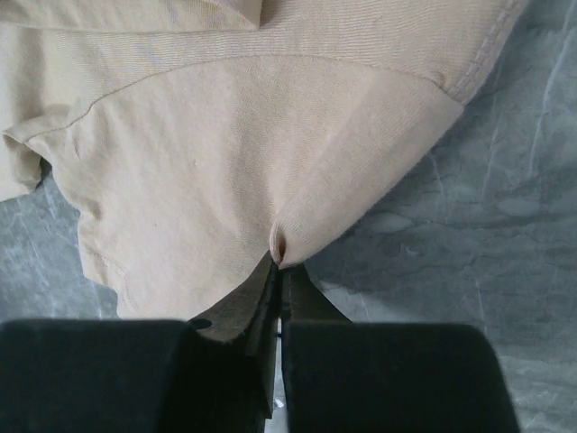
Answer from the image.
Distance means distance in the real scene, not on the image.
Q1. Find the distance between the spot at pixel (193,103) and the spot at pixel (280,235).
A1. 6.2 cm

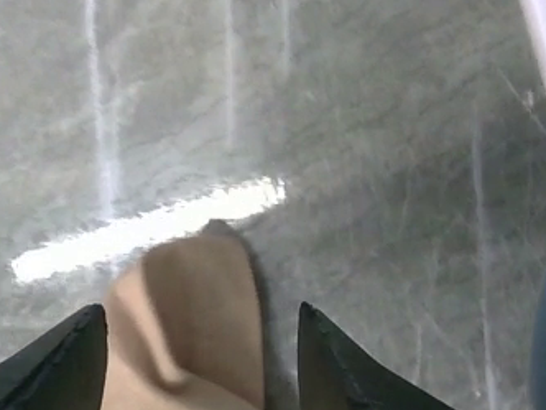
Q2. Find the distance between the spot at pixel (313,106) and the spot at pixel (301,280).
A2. 5.2 cm

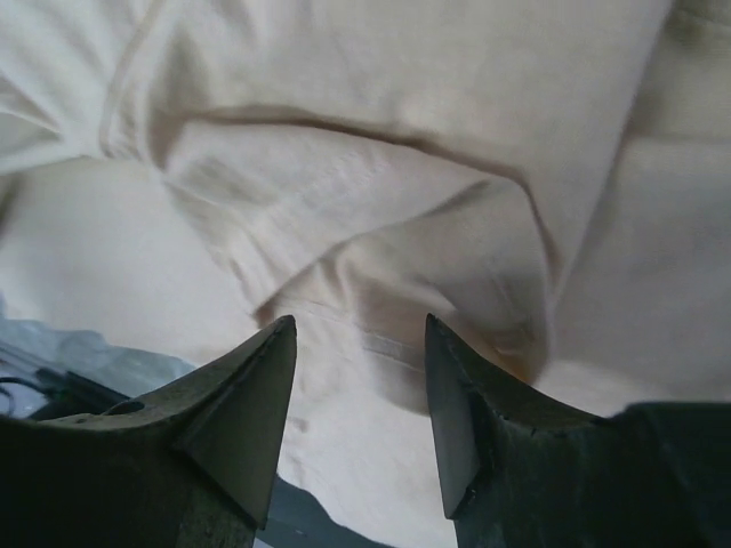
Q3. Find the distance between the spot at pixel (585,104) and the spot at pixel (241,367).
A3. 10.1 cm

